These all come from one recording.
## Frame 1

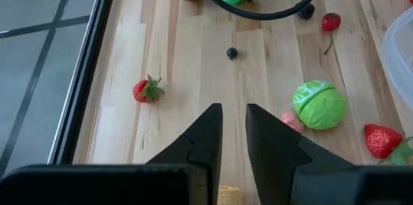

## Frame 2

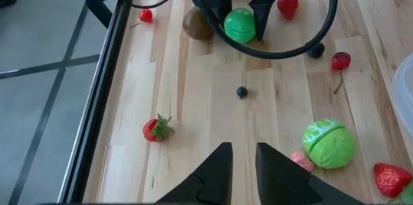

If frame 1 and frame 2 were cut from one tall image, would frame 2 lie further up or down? up
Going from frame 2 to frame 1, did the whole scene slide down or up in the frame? up
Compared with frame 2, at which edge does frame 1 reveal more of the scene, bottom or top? bottom
